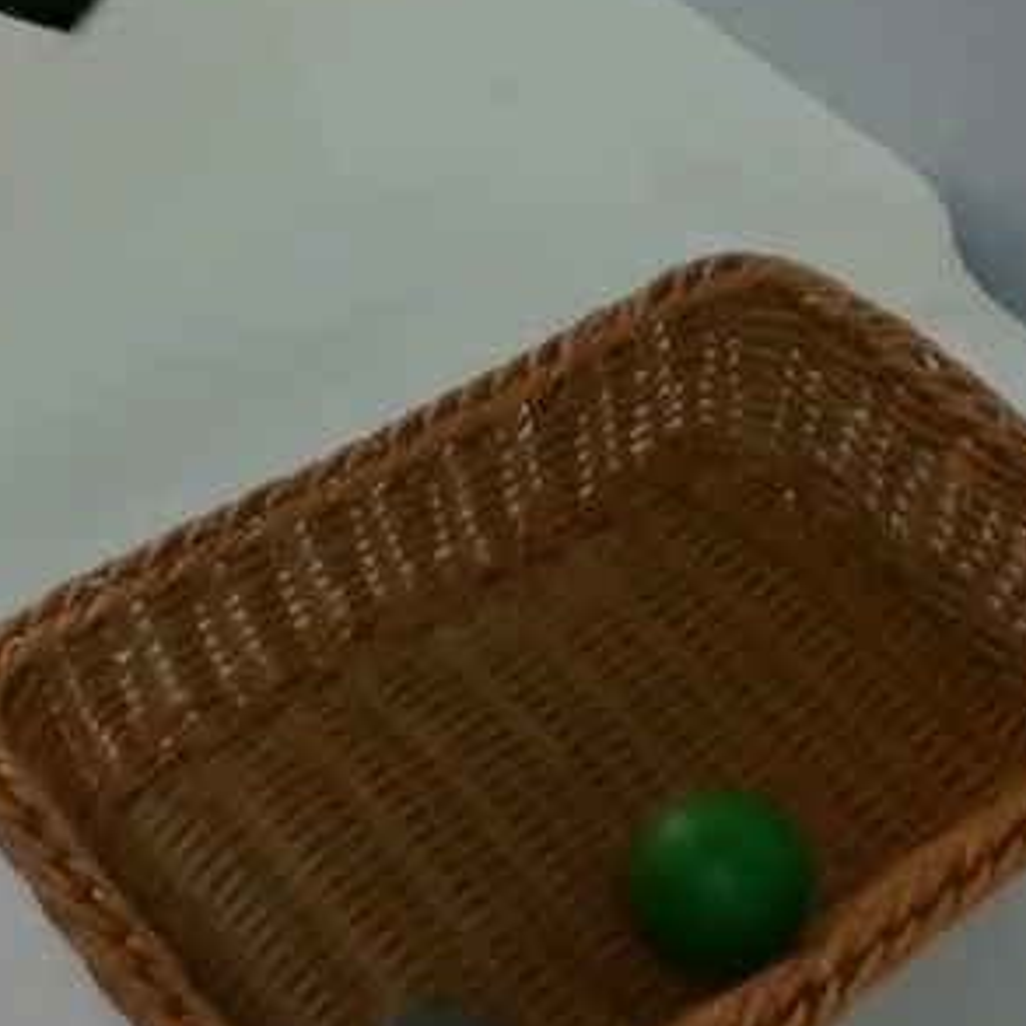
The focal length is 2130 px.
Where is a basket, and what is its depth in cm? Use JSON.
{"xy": [323, 765], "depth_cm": 56.5}
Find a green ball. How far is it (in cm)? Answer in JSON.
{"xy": [719, 880], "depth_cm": 51.2}
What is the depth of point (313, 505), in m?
0.557
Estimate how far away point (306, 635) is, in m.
0.578
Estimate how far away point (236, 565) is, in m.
0.549
